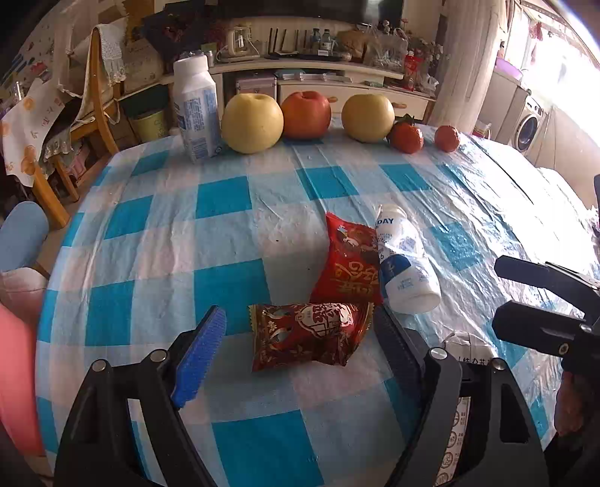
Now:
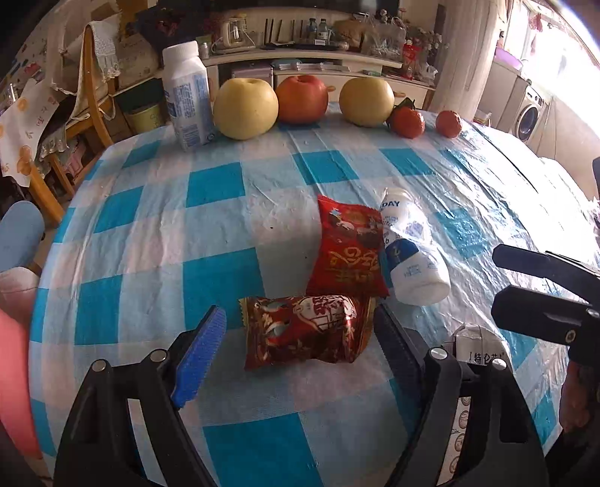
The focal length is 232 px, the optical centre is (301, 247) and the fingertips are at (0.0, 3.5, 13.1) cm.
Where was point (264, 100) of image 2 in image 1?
[270, 117]
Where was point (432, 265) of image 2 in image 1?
[424, 278]
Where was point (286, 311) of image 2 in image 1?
[289, 318]
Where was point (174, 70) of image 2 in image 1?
[184, 84]
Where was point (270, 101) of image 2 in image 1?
[275, 117]
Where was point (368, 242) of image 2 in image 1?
[370, 258]
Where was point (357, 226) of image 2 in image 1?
[361, 243]
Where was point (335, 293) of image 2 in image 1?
[335, 301]
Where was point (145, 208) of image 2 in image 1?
[155, 218]
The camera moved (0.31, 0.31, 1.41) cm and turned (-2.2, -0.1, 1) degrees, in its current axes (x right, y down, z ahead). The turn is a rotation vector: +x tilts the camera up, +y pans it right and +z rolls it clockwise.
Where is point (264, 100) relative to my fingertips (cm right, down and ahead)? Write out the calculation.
Same point in image 1: (270, 117)
Lens distortion: too large to triangulate
Depth by eye ≈ 21.7 cm
Right of the camera ≈ -4.1 cm
Down from the camera ≈ -16.3 cm
From the fingertips = (right, down, depth) - fingertips = (-4.1, -16.3, 21.7) - (0.0, 3.5, 13.1) = (-4.1, -19.8, 8.6) cm
Between the fingers? no
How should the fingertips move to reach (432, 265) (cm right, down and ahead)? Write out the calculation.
Same point in image 1: (424, 278)
Lens distortion: too large to triangulate
Depth by eye ≈ 11.9 cm
Right of the camera ≈ 7.6 cm
Down from the camera ≈ 1.0 cm
From the fingertips = (right, down, depth) - fingertips = (7.6, 1.0, 11.9) - (0.0, 3.5, 13.1) = (7.6, -2.5, -1.2) cm
Between the fingers? no
